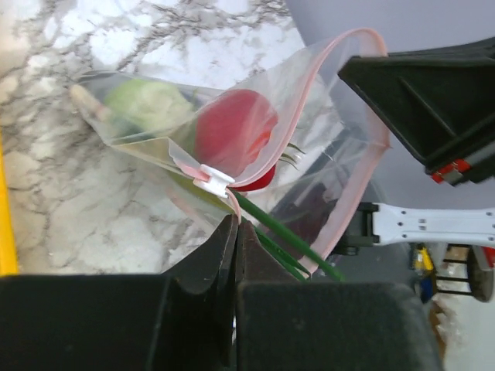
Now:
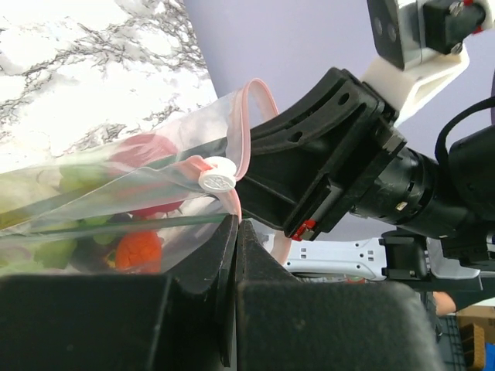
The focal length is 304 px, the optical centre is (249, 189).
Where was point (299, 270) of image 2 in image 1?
[419, 241]
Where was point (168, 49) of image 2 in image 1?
[245, 5]
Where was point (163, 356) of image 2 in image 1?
on the gripper
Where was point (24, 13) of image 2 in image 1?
[105, 11]
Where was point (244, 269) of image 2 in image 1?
on the gripper
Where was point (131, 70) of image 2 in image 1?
[210, 41]
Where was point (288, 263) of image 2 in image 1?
[403, 236]
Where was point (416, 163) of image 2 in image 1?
out of view
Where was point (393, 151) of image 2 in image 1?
moved
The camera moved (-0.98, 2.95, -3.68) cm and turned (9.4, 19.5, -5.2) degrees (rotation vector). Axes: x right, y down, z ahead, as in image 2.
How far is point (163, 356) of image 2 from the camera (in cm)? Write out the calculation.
In image 1: it moves with the camera, so can't triangulate
Depth by eye ≈ 3.8 cm
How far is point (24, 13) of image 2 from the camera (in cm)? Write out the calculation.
In image 1: (105, 11)
Lens distortion: small
With the camera's turn undone = (105, 11) rotated by (-9.4, -19.5, 5.2) degrees = (-10, 21)
Disparity in x = -10 - 24 = -34 px
Pixels from centre = -10 - 249 = -259 px
Depth = (focal length * move right - pixels from centre * move ahead) / disparity = (304 * (-0.98) - (-259) * (-3.68)) / (-34) = (-297.92 - 953.12) / (-34) = -1251.04 / (-34) = 36.8 cm
